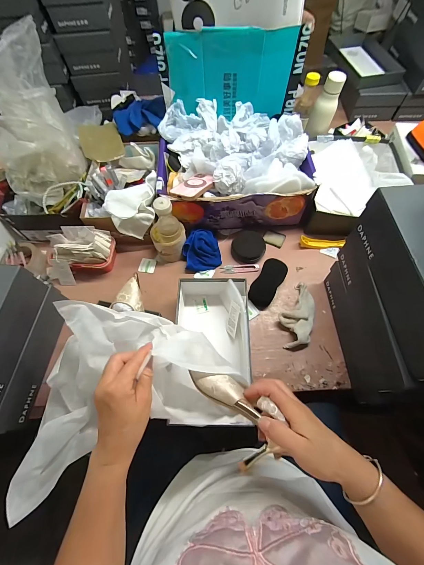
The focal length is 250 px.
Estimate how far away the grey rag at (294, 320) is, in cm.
59.2
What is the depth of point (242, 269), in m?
0.67
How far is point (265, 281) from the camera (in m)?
0.63
